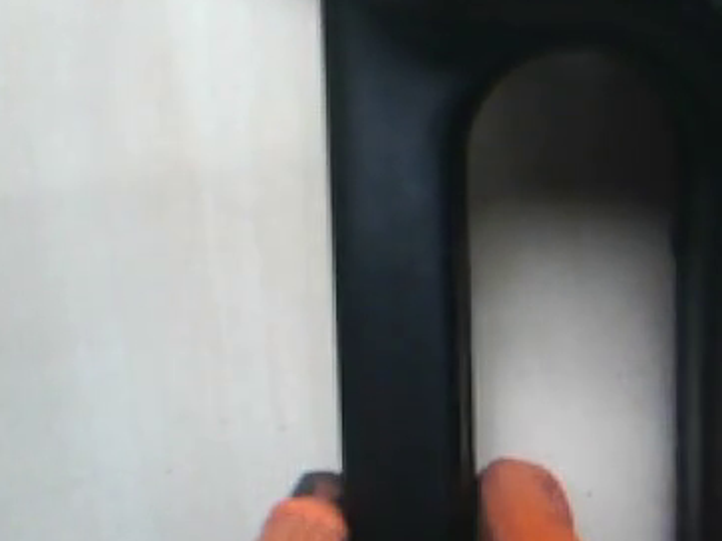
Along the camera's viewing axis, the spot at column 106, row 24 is 141 mm out.
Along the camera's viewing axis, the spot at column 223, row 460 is 145 mm out.
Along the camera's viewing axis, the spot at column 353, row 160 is 102 mm out.
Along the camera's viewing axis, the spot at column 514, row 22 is 96 mm out.
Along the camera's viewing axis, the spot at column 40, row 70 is 144 mm out.
